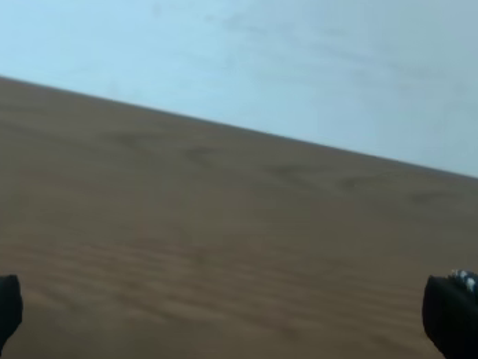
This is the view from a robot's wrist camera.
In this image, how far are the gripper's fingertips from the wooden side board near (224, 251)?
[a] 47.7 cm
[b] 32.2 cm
b

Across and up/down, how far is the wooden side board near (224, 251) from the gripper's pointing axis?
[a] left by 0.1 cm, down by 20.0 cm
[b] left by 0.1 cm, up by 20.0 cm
a

